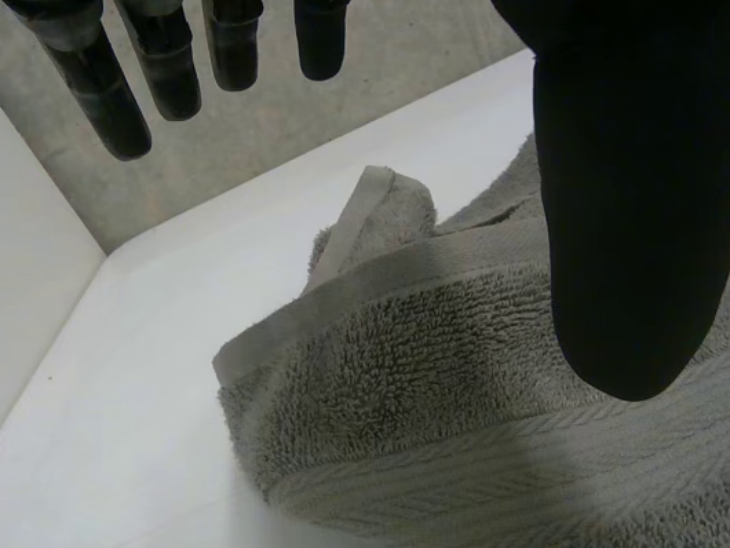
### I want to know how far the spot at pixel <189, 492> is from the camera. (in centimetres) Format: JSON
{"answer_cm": 23.3}

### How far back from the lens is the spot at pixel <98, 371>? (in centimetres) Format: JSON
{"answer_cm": 39.0}

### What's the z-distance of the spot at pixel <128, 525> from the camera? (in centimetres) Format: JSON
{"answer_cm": 23.0}

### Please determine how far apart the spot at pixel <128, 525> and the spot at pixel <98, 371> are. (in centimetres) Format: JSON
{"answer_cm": 18.9}

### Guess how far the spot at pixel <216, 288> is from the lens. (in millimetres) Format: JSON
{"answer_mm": 429}

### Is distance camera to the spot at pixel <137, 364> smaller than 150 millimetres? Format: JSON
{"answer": false}

